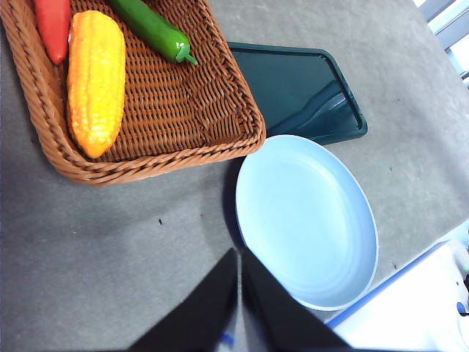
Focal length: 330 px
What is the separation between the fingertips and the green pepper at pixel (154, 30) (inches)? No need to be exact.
Around 12 inches
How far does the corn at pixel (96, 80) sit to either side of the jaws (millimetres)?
115 millimetres to the left
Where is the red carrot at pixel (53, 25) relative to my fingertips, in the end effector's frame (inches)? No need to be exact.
6 inches to the left, 4 inches up, 8 inches forward
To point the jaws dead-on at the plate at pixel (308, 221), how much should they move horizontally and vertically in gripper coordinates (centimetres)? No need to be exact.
8 centimetres to the right, 12 centimetres down
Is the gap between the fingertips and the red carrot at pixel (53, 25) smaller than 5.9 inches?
No
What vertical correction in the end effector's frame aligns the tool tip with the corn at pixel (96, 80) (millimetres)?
49 millimetres up
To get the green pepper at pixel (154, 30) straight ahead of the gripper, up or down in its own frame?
Up
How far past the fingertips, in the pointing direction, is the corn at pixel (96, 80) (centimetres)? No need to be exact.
Around 17 centimetres
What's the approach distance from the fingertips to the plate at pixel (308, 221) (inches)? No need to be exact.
Around 10 inches
